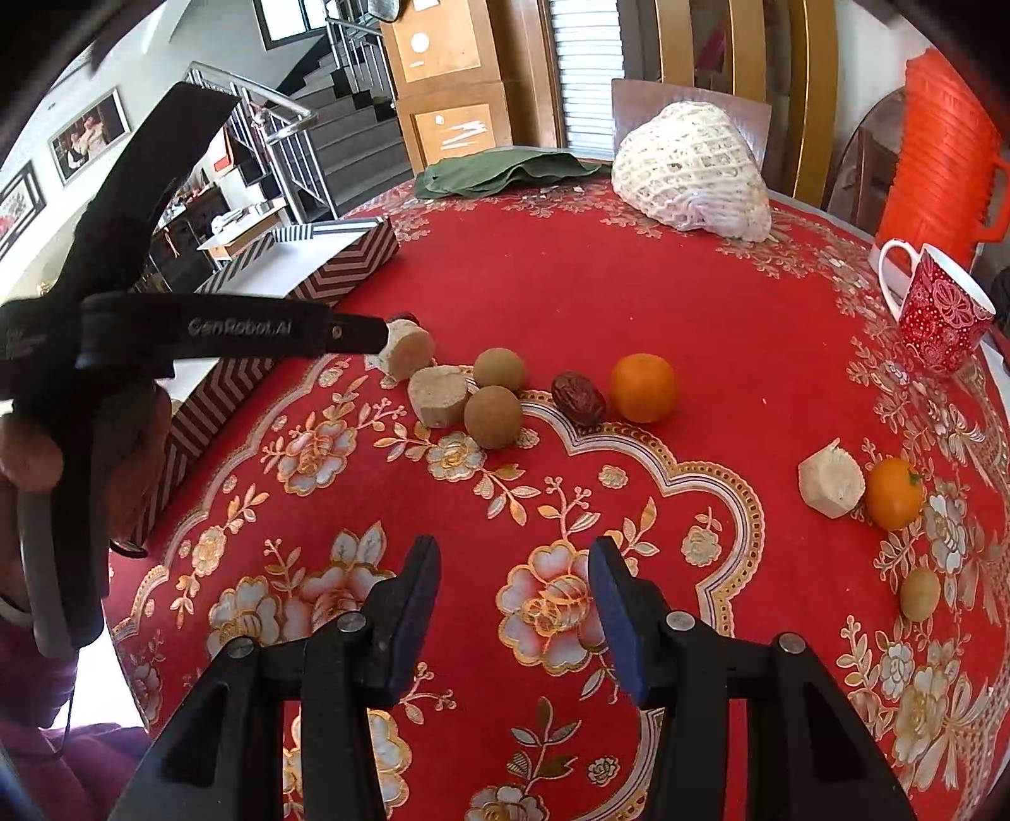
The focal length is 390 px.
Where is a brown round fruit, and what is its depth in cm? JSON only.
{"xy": [492, 414], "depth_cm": 16.4}
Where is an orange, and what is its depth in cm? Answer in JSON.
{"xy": [643, 383], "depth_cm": 15.8}
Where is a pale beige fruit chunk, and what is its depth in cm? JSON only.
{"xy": [832, 483], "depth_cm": 12.5}
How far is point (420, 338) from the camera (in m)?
0.20
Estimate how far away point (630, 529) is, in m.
0.15
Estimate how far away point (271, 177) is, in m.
1.68
